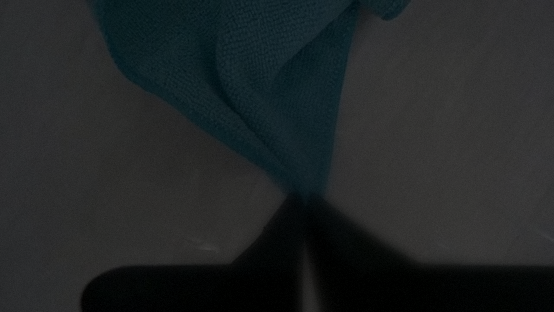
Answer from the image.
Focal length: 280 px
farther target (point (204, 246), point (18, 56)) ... Point (204, 246).
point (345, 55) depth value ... 15.6 centimeters.
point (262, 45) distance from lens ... 13.1 centimeters.
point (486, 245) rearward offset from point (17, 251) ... 6.7 centimeters.
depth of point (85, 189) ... 15.6 centimeters.
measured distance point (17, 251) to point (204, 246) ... 10.3 centimeters.
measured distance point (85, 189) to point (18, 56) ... 7.2 centimeters.
